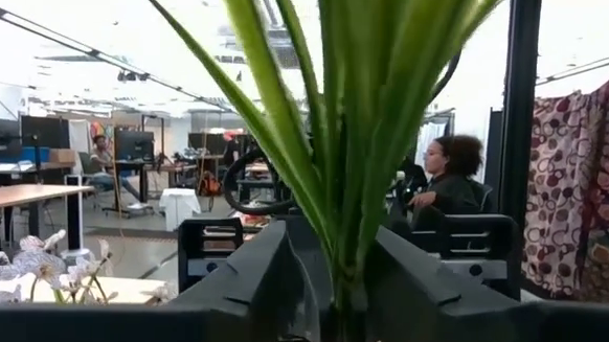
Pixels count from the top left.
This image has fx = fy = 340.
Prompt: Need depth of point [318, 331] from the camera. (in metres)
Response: About 0.11m.

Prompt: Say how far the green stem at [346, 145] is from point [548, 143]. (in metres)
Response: Roughly 3.68m.

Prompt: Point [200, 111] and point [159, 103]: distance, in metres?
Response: It's about 0.60m.

